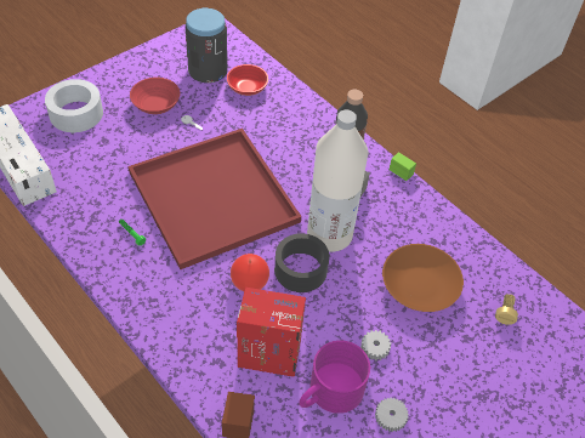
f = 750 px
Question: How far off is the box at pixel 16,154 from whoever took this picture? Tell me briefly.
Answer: Its depth is about 1.44 meters.

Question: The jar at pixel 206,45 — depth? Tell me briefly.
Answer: The jar at pixel 206,45 sits about 1.59 meters away.

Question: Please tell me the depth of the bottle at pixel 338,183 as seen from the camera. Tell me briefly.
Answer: The camera is 1.26 meters from the bottle at pixel 338,183.

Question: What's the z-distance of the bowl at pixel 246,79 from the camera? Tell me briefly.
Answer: About 1.69 meters.

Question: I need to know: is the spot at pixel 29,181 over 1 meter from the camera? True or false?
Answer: True.

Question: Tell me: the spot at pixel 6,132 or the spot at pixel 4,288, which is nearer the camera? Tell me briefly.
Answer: The spot at pixel 4,288, it seems.

